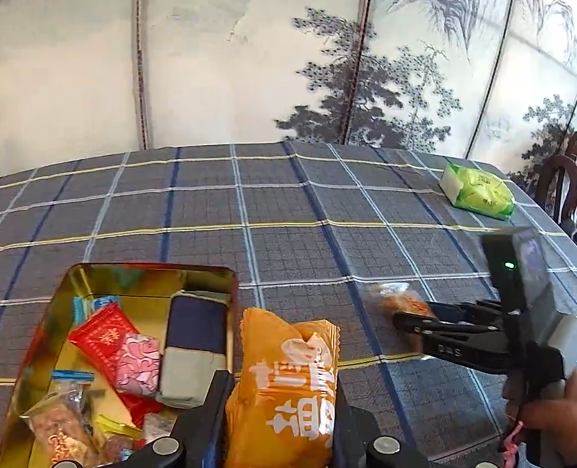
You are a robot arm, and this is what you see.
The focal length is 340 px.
Find the real distance, not the image one, between the orange packet @ (x=280, y=406) and the red packet @ (x=101, y=345). A rough figure will do. Tell me briefly. My estimate is 24 cm.
Looking at this photo, what's the depth of the red packet @ (x=101, y=345)? A rough figure will do. Tell me briefly. Somewhere near 26 cm.
Which of these two is further from the camera: the checked tablecloth @ (x=224, y=206), the orange packet @ (x=280, y=406)? Tell me briefly. The checked tablecloth is further away.
Checking: how far is the red toffee tin @ (x=124, y=361) from my camera right now? A rough figure will do. Tell me briefly. About 23 cm from the camera.
Need depth of the spot at pixel (x=135, y=294) from the camera. A rough figure will do. Tell me briefly. Roughly 33 cm from the viewpoint.
depth of the spot at pixel (x=298, y=54)
A rough figure will do. Tell me briefly. I'd estimate 72 cm.
does the camera sit more than 100 cm from the spot at pixel (x=271, y=150)
(yes/no) No
